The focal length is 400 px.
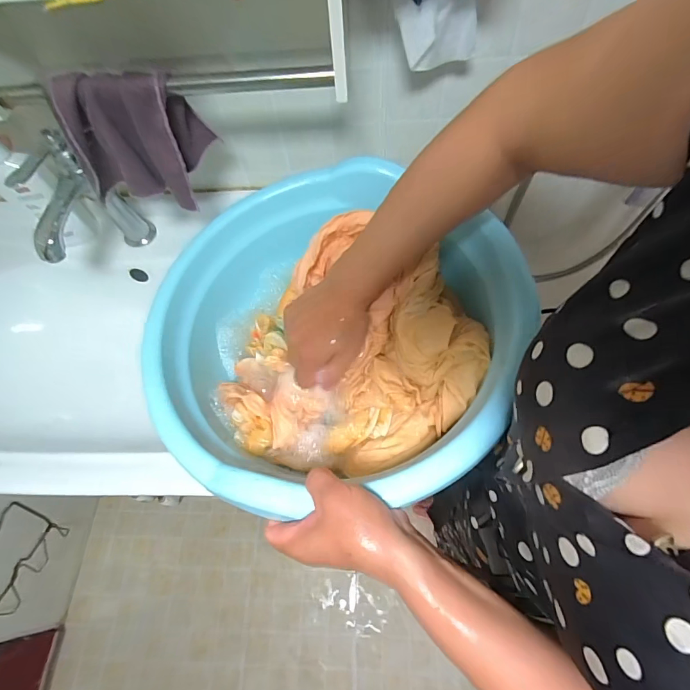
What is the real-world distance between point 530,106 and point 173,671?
137.3 cm

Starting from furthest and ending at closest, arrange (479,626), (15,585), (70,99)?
(15,585) > (70,99) > (479,626)

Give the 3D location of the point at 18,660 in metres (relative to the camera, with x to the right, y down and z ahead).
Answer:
(-0.851, 0.822, 1.030)

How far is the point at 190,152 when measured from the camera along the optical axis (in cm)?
49.6

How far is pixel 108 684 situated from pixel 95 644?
10.0cm

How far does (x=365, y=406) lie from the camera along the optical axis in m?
0.430

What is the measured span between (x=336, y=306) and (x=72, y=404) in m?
0.521

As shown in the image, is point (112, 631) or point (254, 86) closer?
point (254, 86)

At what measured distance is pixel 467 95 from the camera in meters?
0.527

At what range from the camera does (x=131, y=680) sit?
3.317 ft

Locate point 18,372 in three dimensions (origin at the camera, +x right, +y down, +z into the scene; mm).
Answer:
(-523, 44, 633)

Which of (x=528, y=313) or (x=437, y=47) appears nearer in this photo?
(x=528, y=313)

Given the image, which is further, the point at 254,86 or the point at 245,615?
the point at 245,615

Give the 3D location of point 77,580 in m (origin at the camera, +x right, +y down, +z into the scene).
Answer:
(-0.746, 0.658, 1.105)

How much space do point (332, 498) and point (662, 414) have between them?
202mm

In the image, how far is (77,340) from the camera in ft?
2.212

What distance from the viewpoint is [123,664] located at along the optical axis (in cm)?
102.9

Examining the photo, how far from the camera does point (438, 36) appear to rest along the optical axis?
42.4 centimetres

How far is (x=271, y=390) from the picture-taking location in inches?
17.71

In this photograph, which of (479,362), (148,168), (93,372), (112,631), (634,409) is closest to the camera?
(634,409)

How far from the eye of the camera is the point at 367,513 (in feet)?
0.917

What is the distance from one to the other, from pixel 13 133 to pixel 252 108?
1.109ft

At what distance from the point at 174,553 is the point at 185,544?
3.5 cm
